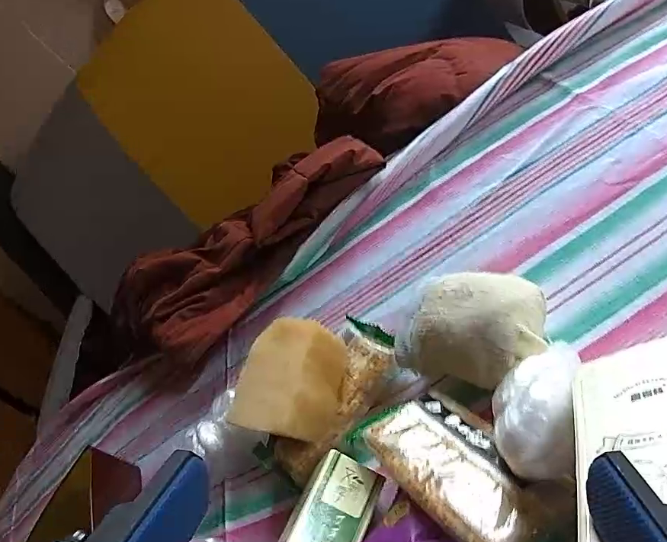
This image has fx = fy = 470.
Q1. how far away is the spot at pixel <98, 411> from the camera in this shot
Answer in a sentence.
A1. I'd say 53.2 cm.

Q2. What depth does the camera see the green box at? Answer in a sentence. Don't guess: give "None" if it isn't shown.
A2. It's 18.6 cm away.

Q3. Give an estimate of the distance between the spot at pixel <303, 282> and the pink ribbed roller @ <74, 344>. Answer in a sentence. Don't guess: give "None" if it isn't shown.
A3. None

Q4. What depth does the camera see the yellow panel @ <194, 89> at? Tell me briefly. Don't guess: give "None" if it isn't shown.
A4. 84.4 cm or so.

